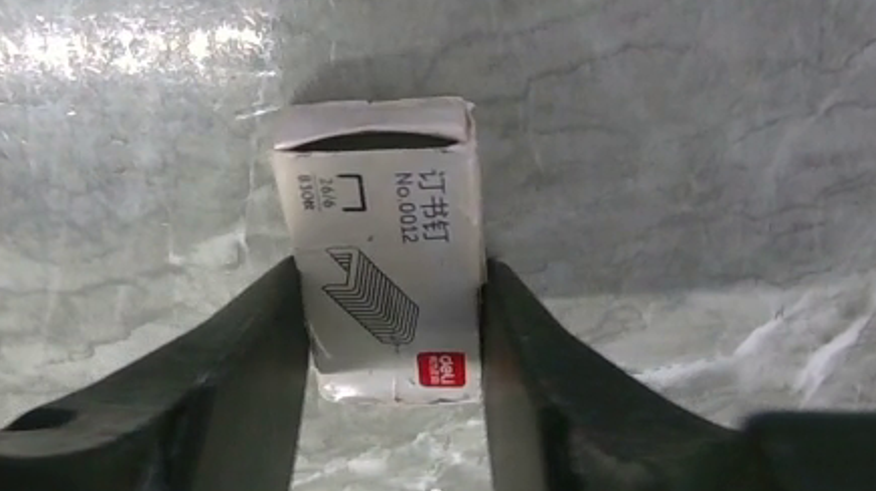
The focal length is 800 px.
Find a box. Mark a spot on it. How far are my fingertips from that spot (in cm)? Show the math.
Where the fingertips would meet: pixel (392, 277), depth: about 14.9 cm
Box: pixel (377, 178), depth: about 12.1 cm
Forward = object depth - fingertip depth = 12.1 - 14.9 = -2.8 cm
Right of the fingertips: about -0.1 cm
Down from the fingertips: about -1.9 cm
Straight-line distance = sqrt(forward^2 + right^2 + down^2) = sqrt((-2.8)^2 + (-0.1)^2 + (-1.9)^2) = 3.4 cm
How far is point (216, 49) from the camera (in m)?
0.128
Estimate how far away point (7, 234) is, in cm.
15.0
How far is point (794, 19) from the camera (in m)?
0.122
